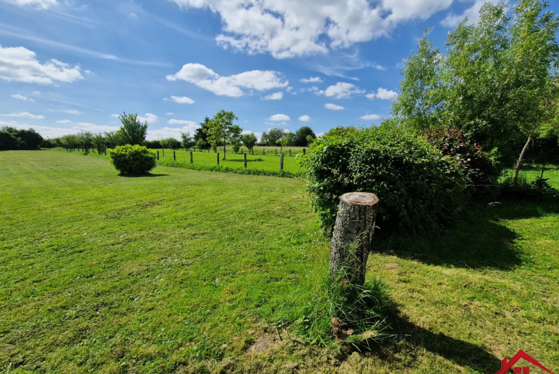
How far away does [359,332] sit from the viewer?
7.75ft

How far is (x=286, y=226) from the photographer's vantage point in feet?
19.0

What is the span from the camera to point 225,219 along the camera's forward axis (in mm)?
6388

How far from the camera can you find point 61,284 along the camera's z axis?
3522 millimetres

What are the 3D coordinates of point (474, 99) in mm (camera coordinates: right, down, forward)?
(7563, -3344, 8578)

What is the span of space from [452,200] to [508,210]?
2.88 metres

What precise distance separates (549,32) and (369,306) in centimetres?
1242

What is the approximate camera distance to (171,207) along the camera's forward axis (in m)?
7.62

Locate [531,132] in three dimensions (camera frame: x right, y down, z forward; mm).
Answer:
(10835, -2327, 9288)

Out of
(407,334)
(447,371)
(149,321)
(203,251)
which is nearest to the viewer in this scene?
(447,371)

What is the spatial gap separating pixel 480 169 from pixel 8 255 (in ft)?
37.5

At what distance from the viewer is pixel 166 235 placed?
17.4ft

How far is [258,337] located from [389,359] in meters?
1.30

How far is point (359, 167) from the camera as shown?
14.8 ft

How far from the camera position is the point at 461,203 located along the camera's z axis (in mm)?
5280

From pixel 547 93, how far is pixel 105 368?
14.1 meters

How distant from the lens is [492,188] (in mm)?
7005

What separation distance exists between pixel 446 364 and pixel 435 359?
0.28 ft

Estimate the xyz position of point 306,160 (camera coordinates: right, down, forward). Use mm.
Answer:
(662, -602, 5402)

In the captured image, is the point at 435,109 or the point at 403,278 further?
the point at 435,109

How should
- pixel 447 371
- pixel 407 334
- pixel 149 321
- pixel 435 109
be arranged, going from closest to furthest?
pixel 447 371, pixel 407 334, pixel 149 321, pixel 435 109

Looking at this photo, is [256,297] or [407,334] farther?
[256,297]

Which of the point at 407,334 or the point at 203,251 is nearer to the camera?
the point at 407,334
